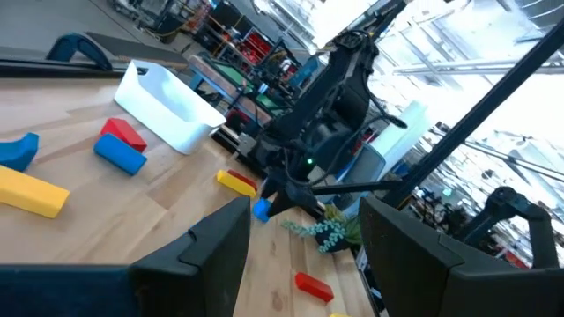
Operator: Do you know how far the fingertips are from the yellow block at (28, 193) in m? Answer in a sentence.
Robot: The gap between the jaw tips and the yellow block at (28, 193) is about 0.284 metres.
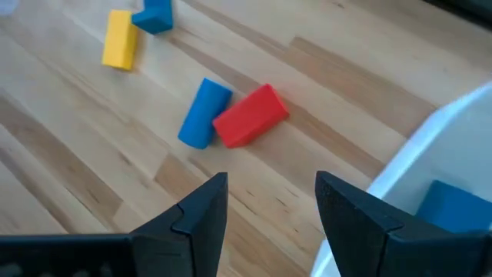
Operator: Do you know how far the fingertips are from the blue block at (214, 95) in m? Answer in a sentence.
Robot: The gap between the jaw tips and the blue block at (214, 95) is about 0.139 metres.
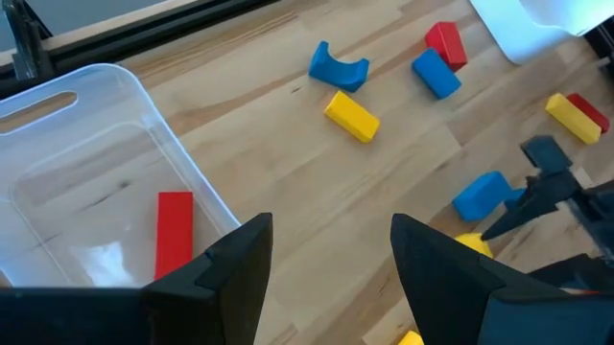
Operator: Do you know how far the fingertips are from the yellow block at (343, 110) in m? Answer in a sentence.
Robot: The gap between the jaw tips and the yellow block at (343, 110) is about 0.259 metres.
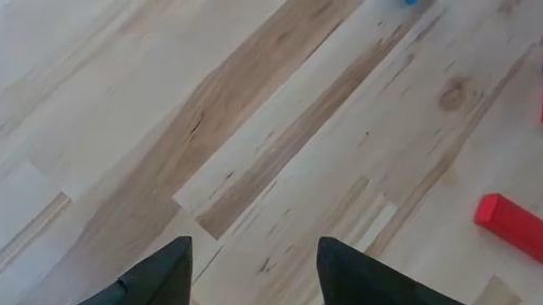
Operator: Do you know how far the fingertips are from the red bar block at (502, 217) in m? Answer in a sentence.
Robot: The gap between the jaw tips and the red bar block at (502, 217) is about 0.258 metres.
